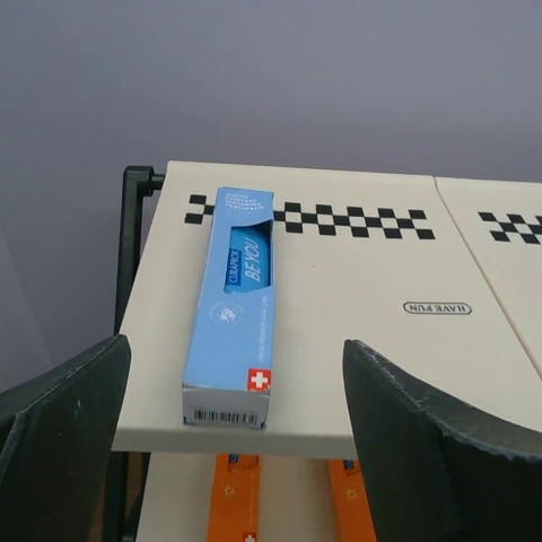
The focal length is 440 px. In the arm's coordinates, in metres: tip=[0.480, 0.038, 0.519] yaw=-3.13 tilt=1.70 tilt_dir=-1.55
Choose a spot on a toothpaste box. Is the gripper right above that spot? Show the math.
Toothpaste box: pixel (227, 373)
Spot straight below the gripper: (231, 450)
Gap right in the image ≈ -0.003 m
Gap up in the image ≈ 0.017 m
Image right, in the arm's axes = (cos(yaw), sin(yaw)) = (cos(-3.13), sin(-3.13)) = (-1.000, -0.012)
Image up, in the arm's axes = (-sin(yaw), cos(yaw)) = (0.012, -1.000)
Move = gap right * image right + gap up * image up = -0.003 * (-1.000, -0.012) + 0.017 * (0.012, -1.000) = (0.003, -0.017) m
Target = tip + move = (0.480, 0.038) + (0.003, -0.017) = (0.483, 0.021) m
Distance to move = sqrt(0.003^2 + (-0.017)^2) = 0.017 m
Lined up (within 0.02 m)? 0.017 < 0.02, so yes
